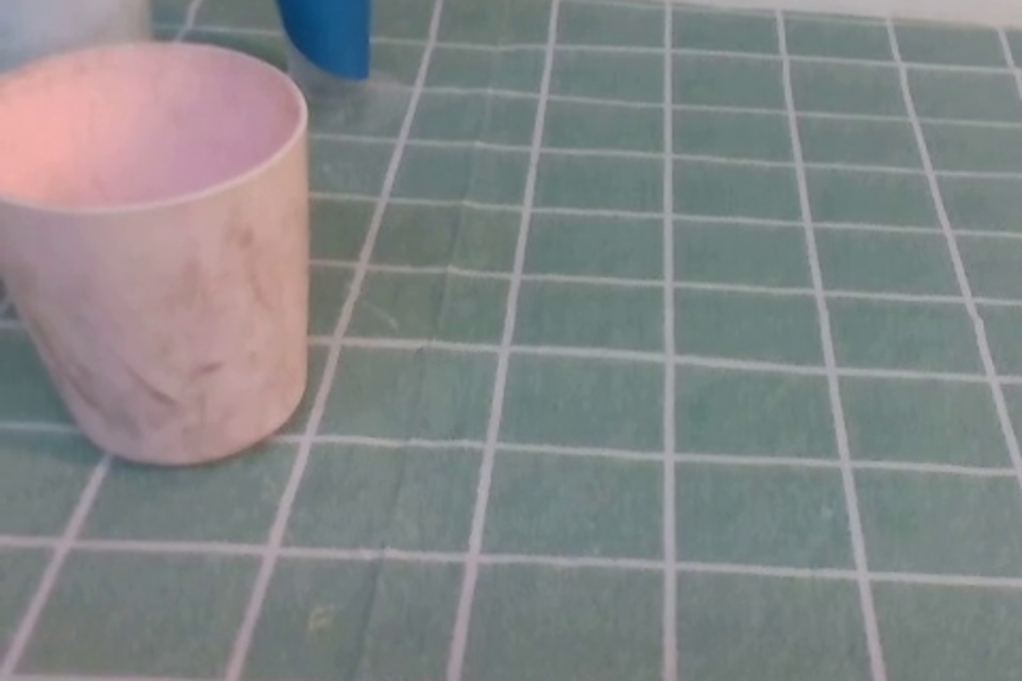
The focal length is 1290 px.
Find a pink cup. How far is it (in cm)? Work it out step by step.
Location: (154, 159)
Edges: (153, 43), (153, 462)
Apparent size = 462 - 43 = 419 px
Actual size: about 9.7 cm
Depth = focal length * actual size / apparent size = 1290 * 9.7 / 419 = 29.9 cm
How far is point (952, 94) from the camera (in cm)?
49.8
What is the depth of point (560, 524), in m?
0.312
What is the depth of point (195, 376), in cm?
28.9
